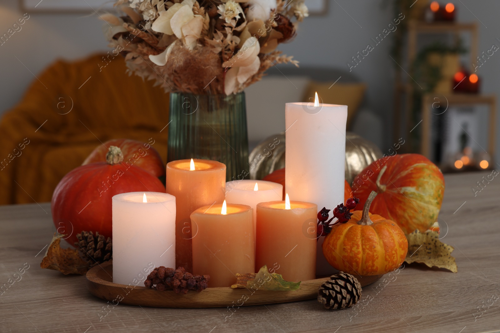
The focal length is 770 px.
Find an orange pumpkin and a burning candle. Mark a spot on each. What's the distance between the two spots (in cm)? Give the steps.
Orange pumpkin: at (403, 190), depth: about 95.6 cm
Burning candle: at (316, 159), depth: about 87.4 cm
Gap in the image plane: about 12.2 cm
Depth gap = 95.6 - 87.4 = 8.2 cm
Total distance = sqrt(gap in the image plane^2 + depth gap^2) = sqrt(12.2^2 + 8.2^2) = 14.7 cm
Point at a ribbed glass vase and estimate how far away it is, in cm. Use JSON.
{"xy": [209, 130], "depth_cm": 103.0}
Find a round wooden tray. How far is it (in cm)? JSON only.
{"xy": [196, 299], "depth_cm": 79.9}
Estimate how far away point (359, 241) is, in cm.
83.1
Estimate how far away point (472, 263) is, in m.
0.937
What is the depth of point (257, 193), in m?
0.883
